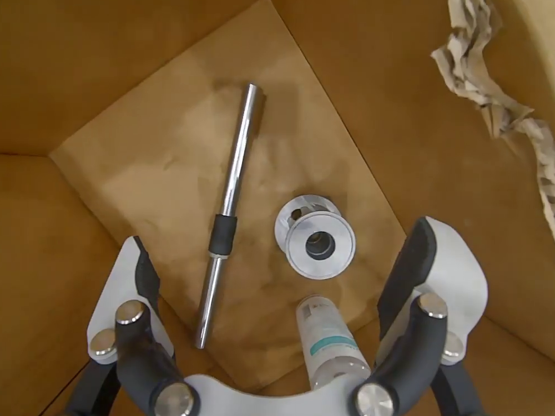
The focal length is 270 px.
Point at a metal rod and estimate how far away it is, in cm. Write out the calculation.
Pixel: (252, 104)
Edge pixels: (197, 347), (256, 85)
Size in pixels = √((256 - 197)² + (347 - 85)²) = 269 px
True size ≈ 22.7 cm
Distance = focal length × true size / size in pixels = 270 × 22.7 / 269 = 22.8 cm
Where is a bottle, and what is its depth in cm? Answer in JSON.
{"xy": [331, 350], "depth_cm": 17.1}
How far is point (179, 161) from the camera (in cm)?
22.3
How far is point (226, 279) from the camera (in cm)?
24.3
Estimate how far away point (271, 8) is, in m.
0.21
